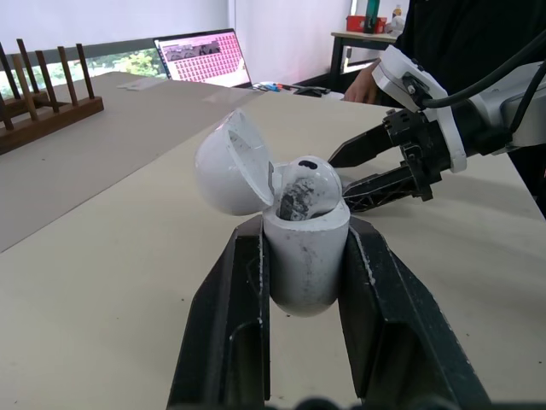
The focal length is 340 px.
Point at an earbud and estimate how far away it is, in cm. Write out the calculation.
Position in the image: (311, 184)
Edge pixels: (282, 186), (341, 192)
Size in pixels = √((341 - 282)² + (192 - 186)²) = 59 px
Actual size ≈ 1.4 cm
Depth = focal length · actual size / size in pixels = 340 · 1.4 / 59 = 8.1 cm
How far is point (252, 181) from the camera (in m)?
0.068
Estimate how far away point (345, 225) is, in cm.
7.6
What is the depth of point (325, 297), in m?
0.080
